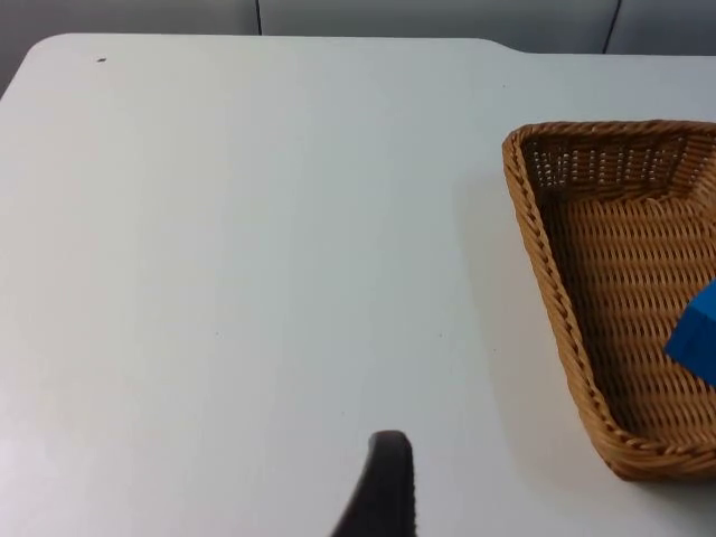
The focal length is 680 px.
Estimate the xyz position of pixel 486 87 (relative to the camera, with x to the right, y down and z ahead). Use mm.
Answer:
(127, -198, 707)

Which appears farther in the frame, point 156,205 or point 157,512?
point 156,205

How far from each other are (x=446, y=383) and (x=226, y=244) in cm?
21.0

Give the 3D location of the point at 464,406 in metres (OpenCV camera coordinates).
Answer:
(0.067, 0.083, 0.452)

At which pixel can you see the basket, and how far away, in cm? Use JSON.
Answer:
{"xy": [548, 270], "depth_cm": 45.3}

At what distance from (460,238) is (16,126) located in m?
0.43

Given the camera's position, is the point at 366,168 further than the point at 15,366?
Yes

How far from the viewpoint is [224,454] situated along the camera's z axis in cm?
42.6

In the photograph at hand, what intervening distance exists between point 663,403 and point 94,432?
1.191ft

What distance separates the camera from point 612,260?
0.53 m

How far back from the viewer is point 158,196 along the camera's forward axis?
584 millimetres

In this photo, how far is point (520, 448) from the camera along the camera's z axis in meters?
0.43

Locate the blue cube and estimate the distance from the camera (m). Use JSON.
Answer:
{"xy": [696, 341], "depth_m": 0.442}

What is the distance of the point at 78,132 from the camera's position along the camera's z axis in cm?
64.1

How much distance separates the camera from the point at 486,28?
808 mm

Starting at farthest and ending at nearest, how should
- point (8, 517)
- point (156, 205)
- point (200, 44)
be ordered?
1. point (200, 44)
2. point (156, 205)
3. point (8, 517)

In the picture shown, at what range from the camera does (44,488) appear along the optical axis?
0.41 metres

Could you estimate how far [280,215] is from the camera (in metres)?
0.57

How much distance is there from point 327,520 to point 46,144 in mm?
439
